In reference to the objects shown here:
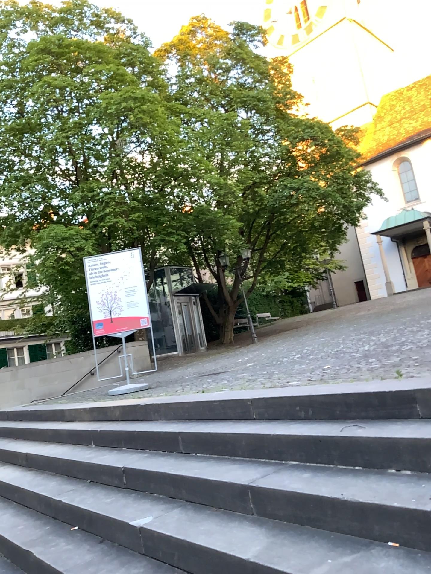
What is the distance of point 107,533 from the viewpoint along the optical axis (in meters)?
2.70

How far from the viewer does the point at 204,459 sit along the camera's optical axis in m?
2.87

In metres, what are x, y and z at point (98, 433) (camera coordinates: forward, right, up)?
(4.26, -1.04, -1.37)

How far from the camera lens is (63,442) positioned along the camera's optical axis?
441 cm

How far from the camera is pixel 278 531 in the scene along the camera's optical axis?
2006 mm

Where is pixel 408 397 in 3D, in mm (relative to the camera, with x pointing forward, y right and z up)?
(2354, 966, -578)

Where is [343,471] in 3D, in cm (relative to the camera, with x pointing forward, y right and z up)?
(214, 58, -86)

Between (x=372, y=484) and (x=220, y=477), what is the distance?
86cm

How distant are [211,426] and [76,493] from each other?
1.06 metres

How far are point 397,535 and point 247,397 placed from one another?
1.61 m

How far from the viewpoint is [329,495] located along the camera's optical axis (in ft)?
6.25

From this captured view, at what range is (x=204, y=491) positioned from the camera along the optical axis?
2.54 metres

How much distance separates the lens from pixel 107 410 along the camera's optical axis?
457 cm

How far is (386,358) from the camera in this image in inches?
156

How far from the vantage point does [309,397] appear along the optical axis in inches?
112
